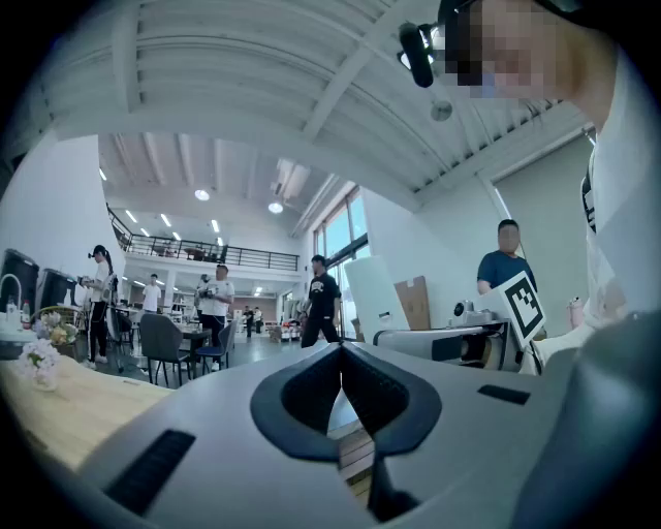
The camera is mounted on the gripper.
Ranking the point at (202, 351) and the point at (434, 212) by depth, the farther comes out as the point at (434, 212).
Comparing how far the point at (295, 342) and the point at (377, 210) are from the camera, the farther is the point at (295, 342).
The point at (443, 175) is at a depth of 1.9 m.
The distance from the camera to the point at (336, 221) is 5.4 m.
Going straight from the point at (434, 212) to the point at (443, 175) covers 0.6 m.
